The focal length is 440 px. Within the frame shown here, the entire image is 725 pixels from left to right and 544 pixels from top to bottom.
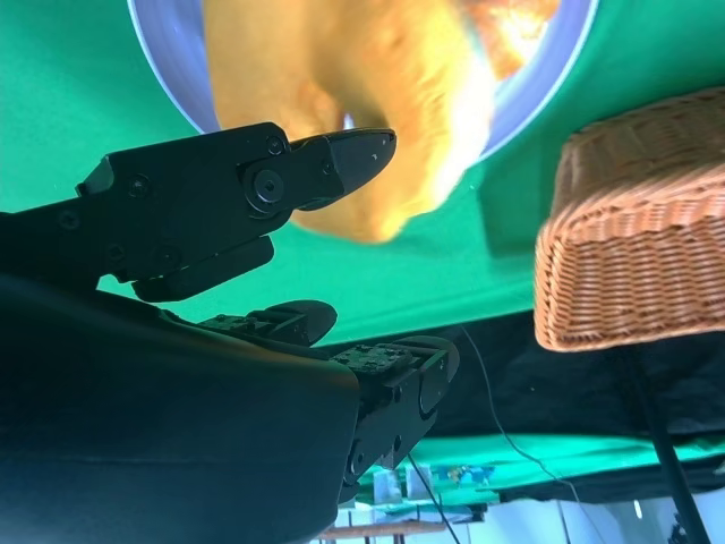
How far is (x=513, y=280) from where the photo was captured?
0.411 m

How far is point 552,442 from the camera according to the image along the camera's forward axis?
2.327 feet

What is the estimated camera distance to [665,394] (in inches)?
27.39

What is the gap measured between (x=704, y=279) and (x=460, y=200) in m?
0.197

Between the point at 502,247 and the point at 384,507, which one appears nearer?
the point at 502,247

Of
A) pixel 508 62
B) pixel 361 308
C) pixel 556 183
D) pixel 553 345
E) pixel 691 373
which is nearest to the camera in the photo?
pixel 508 62

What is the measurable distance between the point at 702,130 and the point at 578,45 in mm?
90

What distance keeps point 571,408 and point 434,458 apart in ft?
0.794

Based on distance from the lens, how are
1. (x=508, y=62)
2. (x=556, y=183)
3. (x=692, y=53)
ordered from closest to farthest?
(x=508, y=62) < (x=692, y=53) < (x=556, y=183)

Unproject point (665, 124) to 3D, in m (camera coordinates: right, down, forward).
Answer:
(0.166, -0.082, 0.243)

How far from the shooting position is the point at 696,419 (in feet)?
2.185

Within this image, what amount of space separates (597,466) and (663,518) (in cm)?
59.8

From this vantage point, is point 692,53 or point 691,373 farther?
point 691,373

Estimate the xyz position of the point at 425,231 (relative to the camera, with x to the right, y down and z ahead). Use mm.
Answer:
(45, -30, 343)

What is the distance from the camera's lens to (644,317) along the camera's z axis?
1.098 ft

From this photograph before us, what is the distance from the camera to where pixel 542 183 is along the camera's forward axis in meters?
0.307

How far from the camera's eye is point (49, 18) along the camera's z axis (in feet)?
0.646

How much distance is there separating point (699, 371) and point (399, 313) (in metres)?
0.571

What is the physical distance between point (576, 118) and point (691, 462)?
34.12 inches

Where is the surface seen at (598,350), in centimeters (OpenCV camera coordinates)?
(39.8, 13.8, 75.4)

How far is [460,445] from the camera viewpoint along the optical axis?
0.738 m

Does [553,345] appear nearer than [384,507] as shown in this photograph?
Yes

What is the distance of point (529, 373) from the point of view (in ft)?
2.497
